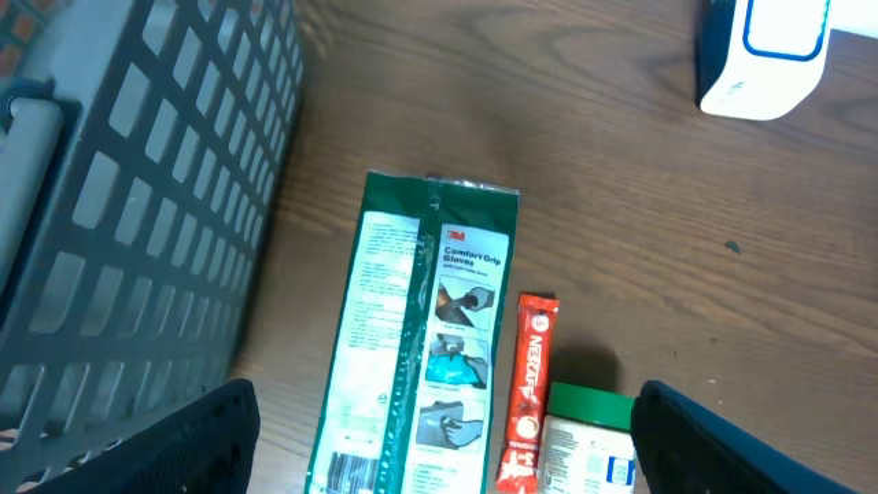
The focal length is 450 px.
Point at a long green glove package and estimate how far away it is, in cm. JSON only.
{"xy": [404, 427], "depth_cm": 34.2}
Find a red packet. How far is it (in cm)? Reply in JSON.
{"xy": [538, 309], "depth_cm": 38.0}
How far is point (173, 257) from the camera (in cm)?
21.2
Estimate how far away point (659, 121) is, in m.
0.440
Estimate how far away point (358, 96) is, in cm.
42.7
